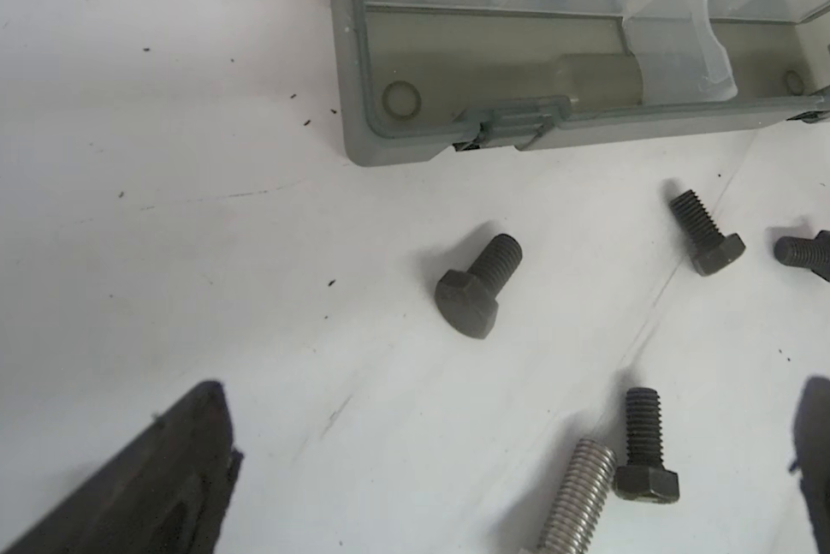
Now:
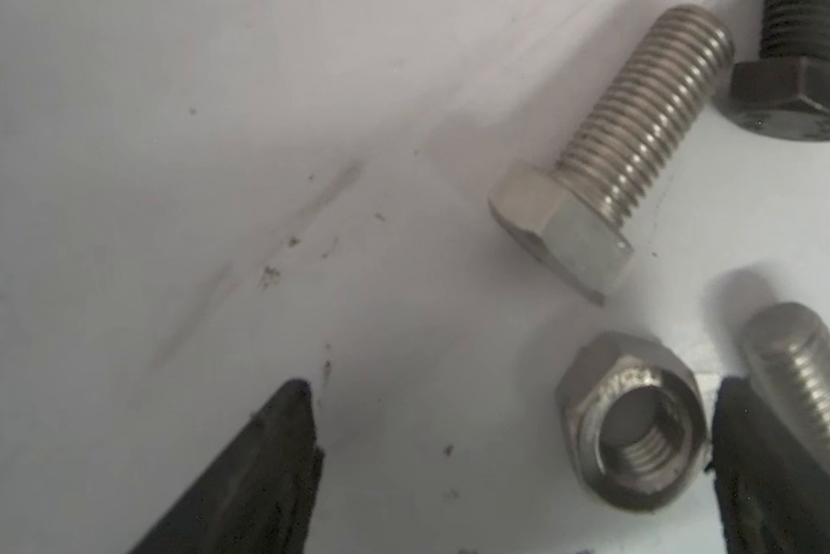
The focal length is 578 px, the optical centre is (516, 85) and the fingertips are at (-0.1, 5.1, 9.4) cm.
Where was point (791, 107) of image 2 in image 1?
[647, 495]
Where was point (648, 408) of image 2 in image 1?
out of view
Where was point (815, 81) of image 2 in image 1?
[656, 481]
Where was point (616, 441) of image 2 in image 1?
out of view
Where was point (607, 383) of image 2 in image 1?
out of view
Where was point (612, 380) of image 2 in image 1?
out of view
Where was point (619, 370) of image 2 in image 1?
out of view
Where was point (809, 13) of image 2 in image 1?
[647, 436]
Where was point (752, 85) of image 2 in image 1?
[626, 480]
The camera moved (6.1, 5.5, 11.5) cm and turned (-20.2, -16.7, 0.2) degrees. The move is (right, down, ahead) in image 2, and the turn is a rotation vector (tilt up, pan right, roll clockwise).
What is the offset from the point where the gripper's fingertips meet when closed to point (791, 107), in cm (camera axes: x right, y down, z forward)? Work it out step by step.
Same point in image 1: (647, 495)
Lens distortion: small, but non-square pixels can throw off triangulation
Estimated depth ≈ 9.6 cm
Right of the camera = (x − centre x) × depth ÷ focal length = (791 − 516) × 9.6 ÷ 578 = 4.6 cm
Down from the camera = (y − centre y) × depth ÷ focal length = (107 − 85) × 9.6 ÷ 578 = 0.4 cm
Offset = (right, down, depth) − fingertips = (4.6, 0.4, 9.6) − (-0.1, 5.1, 9.4) = (4.7, -4.7, 0.2) cm
Is that point where the fingertips would close? no
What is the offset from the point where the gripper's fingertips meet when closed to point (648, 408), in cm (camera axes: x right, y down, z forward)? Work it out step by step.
Same point in image 1: out of view, so can't triangulate
Estimated depth ≈ 10.4 cm
Right of the camera ≈ 2.4 cm
Down from the camera ≈ 5.4 cm
Offset = (right, down, depth) − fingertips = (2.4, 5.4, 10.4) − (-0.1, 5.1, 9.4) = (2.5, 0.3, 1.0) cm
Is that point where the fingertips would close? maybe
